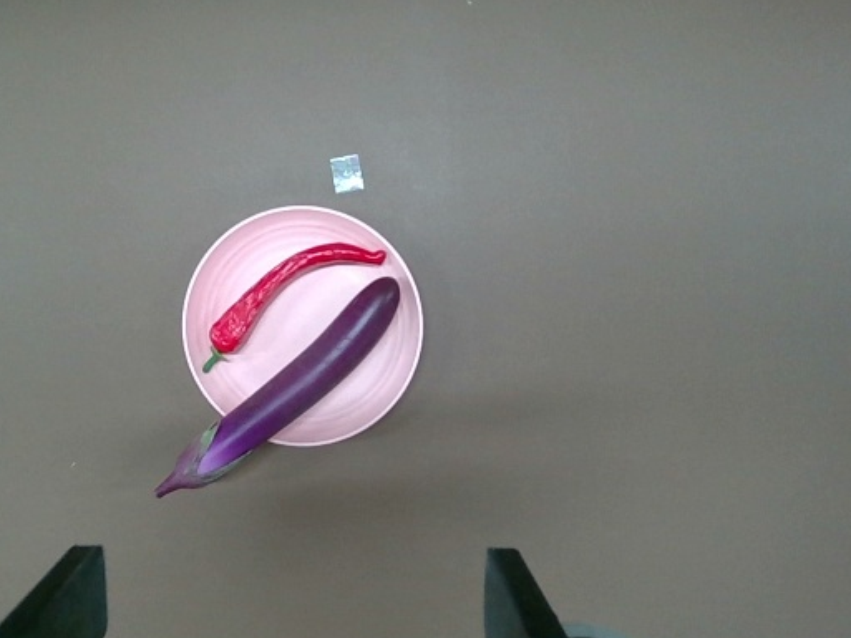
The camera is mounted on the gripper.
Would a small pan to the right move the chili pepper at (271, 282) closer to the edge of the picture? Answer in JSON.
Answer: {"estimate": "yes"}
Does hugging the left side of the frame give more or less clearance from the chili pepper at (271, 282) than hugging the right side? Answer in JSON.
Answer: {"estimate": "less"}
